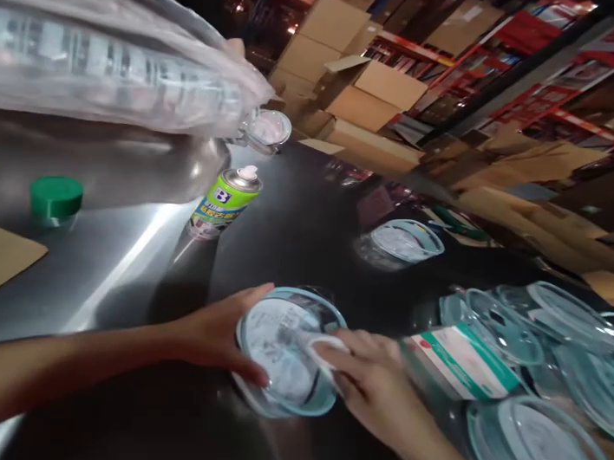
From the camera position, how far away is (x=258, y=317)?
0.395 metres

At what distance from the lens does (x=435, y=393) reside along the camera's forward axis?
556 mm

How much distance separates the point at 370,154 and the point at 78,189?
1.784 metres

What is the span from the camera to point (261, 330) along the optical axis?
38.2 cm

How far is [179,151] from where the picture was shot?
24.74 inches

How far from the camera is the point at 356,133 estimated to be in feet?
6.328

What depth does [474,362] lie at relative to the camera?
52.4 centimetres

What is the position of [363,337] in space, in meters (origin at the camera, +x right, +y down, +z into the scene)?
(0.052, 0.151, 0.358)

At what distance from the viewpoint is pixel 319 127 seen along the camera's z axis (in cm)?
223.1

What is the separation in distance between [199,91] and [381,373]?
1.903 ft

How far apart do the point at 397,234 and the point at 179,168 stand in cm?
58.7

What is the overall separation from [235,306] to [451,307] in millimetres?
495

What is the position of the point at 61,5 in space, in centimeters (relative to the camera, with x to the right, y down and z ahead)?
(-34.6, -43.8, 25.6)

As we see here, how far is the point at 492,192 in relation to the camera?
1869 mm

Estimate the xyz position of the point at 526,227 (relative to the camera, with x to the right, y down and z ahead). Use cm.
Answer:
(95.8, -4.2, 166.7)

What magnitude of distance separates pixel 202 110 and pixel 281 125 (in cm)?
42.7

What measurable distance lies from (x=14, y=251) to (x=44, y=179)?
0.128 m

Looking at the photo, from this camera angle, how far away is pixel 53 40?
257 mm
